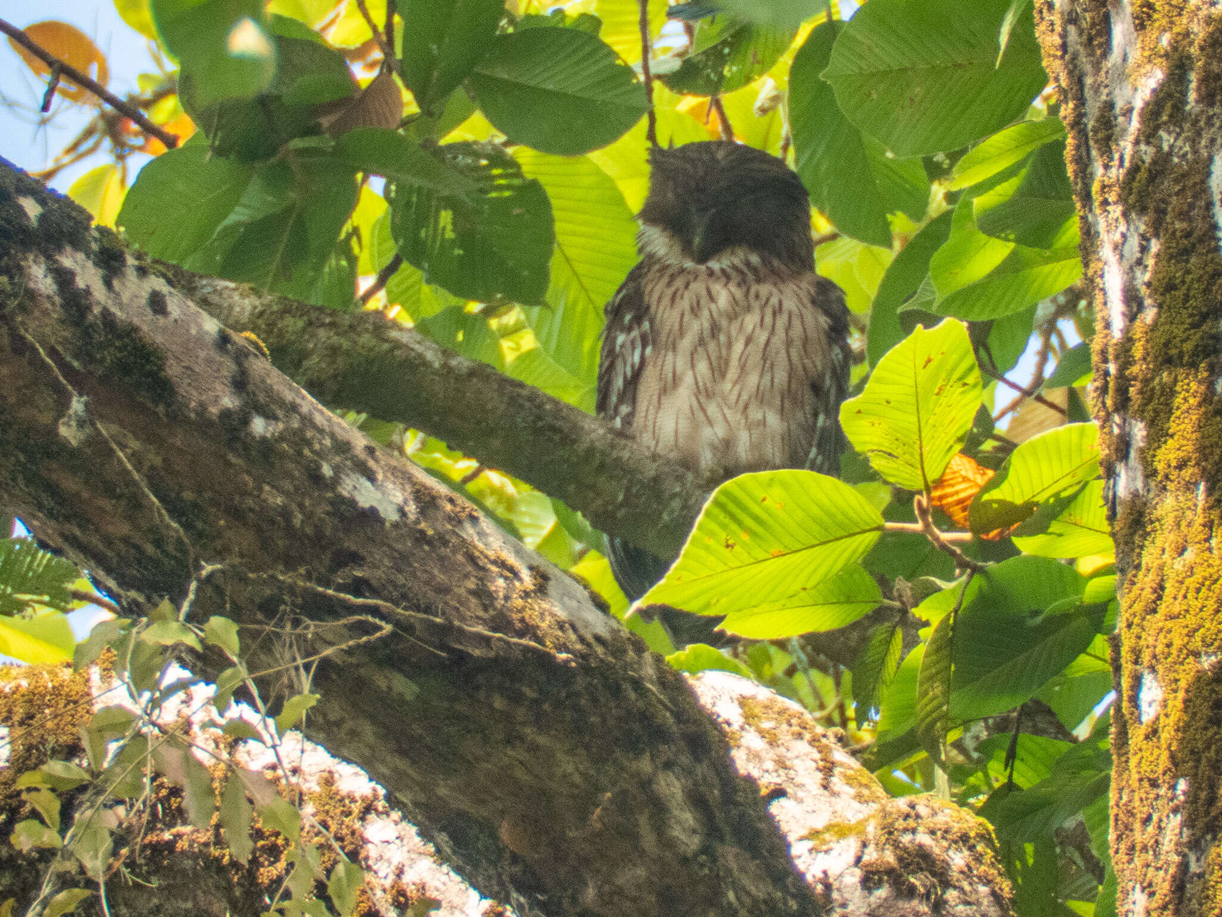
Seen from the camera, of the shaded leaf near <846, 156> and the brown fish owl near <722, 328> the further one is the brown fish owl.
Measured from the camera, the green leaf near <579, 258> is 1474 millimetres away.
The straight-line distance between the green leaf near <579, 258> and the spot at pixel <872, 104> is 424 millimetres.
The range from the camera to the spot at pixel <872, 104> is 1141 millimetres.
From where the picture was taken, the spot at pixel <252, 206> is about 1186 millimetres away.
